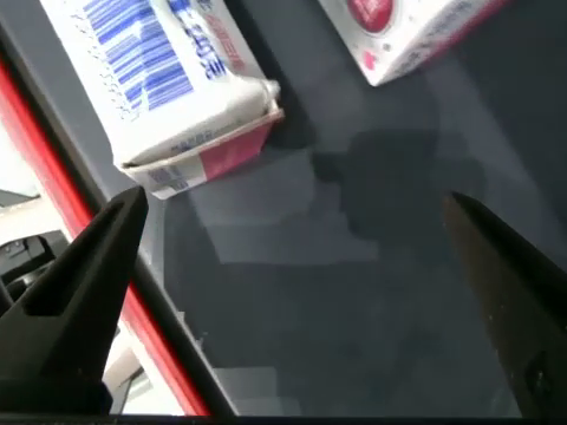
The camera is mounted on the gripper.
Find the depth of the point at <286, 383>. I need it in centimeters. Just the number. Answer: 16.0
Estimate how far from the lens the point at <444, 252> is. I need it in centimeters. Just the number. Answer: 17.6
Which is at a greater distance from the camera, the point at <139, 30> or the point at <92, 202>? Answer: point at <92, 202>
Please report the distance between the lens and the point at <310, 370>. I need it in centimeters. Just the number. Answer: 16.2
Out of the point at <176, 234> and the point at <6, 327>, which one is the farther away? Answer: point at <176, 234>
